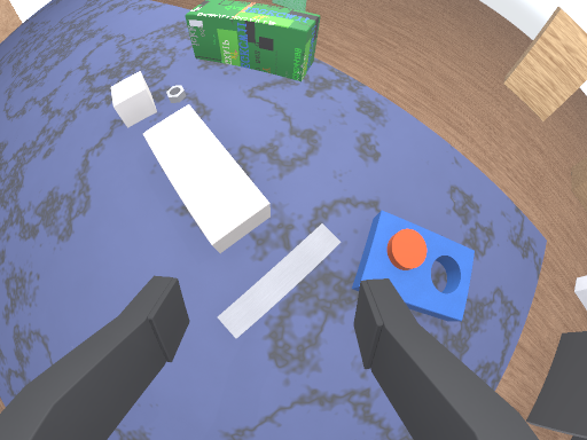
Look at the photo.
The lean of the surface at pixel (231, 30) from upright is 0 deg.
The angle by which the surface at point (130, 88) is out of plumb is 89 deg.
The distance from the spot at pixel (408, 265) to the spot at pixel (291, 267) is 3 in.
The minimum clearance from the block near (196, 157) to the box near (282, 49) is 3 in.
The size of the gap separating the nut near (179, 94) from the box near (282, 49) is 2 in.
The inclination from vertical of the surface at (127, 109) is 0 deg.
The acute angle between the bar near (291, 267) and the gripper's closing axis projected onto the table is 43 deg.
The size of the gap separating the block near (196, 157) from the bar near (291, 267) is 1 in.
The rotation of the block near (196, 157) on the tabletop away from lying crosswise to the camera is 51 deg.
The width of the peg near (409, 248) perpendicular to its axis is 1 in.
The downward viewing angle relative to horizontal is 71 deg.
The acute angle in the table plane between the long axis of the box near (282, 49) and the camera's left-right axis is 21 deg.
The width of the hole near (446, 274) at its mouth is 1 in.
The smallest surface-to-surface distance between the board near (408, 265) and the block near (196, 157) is 3 in.
